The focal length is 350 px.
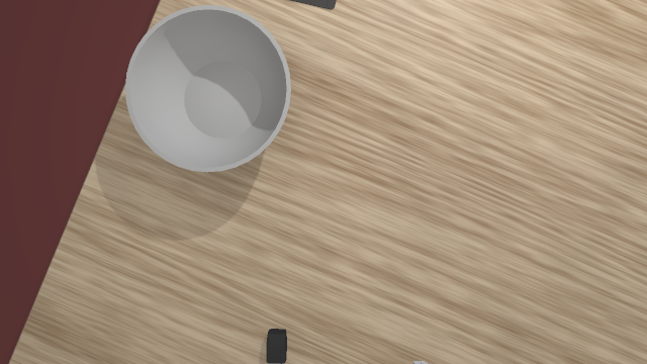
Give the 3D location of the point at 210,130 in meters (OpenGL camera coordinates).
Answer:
(-0.085, 0.039, -0.261)

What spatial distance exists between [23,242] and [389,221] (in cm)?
107.1

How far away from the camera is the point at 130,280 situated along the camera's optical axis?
26.7cm

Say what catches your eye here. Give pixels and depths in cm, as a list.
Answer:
- bowl (207, 88): 26.1 cm
- plug (276, 346): 25.5 cm

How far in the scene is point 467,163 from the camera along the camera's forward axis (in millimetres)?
261

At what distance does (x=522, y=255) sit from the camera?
0.855 feet

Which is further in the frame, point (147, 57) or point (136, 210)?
point (136, 210)

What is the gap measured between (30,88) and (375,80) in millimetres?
1051

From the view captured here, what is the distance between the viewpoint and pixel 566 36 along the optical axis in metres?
0.259

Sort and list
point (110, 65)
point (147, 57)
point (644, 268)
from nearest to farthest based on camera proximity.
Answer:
1. point (147, 57)
2. point (644, 268)
3. point (110, 65)

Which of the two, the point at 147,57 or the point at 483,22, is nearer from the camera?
the point at 147,57

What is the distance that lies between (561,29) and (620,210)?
143mm

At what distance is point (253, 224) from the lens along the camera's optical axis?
10.42 inches

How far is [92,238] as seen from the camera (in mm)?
267

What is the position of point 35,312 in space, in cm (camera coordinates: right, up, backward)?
(-22.4, -10.2, -26.8)

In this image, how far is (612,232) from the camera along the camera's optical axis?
0.259m

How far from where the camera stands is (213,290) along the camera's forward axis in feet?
0.871
